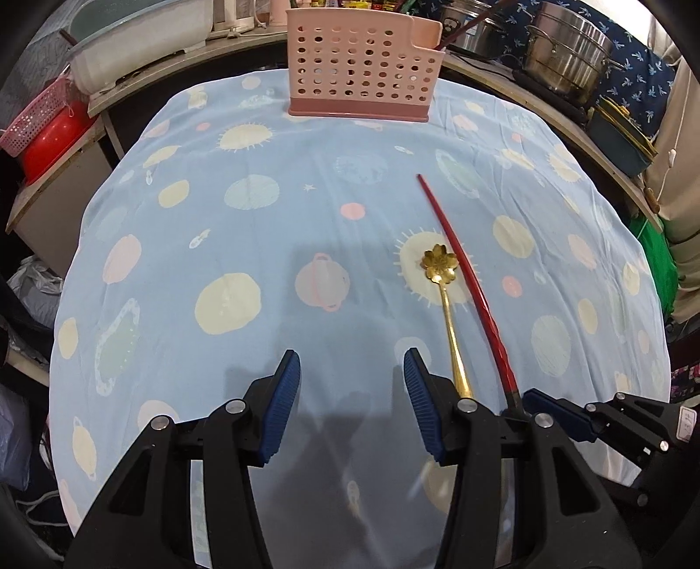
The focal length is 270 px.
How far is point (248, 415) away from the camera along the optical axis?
72 millimetres

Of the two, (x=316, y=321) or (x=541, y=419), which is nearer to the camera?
(x=541, y=419)

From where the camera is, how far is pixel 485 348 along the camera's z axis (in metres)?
0.156

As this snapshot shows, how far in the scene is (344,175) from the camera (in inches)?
9.00

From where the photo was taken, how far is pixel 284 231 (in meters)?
0.191

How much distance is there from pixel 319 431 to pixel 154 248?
18.2cm

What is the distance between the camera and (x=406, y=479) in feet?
0.372

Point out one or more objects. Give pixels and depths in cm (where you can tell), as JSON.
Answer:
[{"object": "holder", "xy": [362, 70], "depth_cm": 24.0}, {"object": "spoon", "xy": [446, 298], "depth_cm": 17.4}, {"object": "pale tub", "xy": [135, 44]}, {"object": "red bowl", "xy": [47, 140]}]

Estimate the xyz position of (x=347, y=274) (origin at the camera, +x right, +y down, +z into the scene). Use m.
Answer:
(-0.002, -0.006, 0.177)

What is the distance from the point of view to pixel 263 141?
24.5 centimetres

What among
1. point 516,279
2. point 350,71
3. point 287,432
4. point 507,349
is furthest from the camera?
point 350,71

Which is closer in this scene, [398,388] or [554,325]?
[398,388]

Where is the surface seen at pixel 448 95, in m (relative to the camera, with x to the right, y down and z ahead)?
(0.167, -0.323, 0.357)

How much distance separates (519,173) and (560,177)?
107 mm

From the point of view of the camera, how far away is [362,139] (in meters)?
0.256

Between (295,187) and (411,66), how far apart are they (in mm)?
211

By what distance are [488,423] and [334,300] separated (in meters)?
0.117

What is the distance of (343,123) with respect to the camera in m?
0.268
